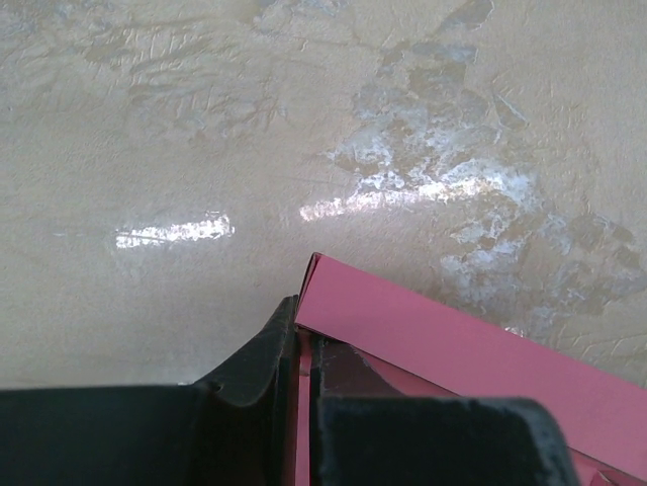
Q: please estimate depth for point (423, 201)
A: ~19.2 cm
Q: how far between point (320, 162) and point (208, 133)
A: ~5.5 cm
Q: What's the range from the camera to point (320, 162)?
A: ~19.0 cm
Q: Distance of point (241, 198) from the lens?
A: ~18.7 cm
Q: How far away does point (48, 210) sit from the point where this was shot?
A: ~18.3 cm
